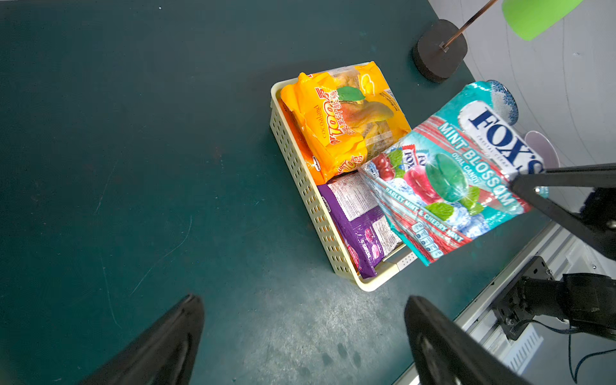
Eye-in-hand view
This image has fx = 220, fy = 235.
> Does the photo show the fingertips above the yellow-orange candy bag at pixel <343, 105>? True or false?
False.
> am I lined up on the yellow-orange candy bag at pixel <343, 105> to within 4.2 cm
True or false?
false
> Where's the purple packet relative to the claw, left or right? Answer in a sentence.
I'm going with right.
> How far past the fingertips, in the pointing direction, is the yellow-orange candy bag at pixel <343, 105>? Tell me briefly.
Something like 24.4 cm.
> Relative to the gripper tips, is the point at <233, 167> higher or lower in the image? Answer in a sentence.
The point at <233, 167> is higher in the image.
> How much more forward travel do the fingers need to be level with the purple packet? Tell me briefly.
Still 17.1 cm.
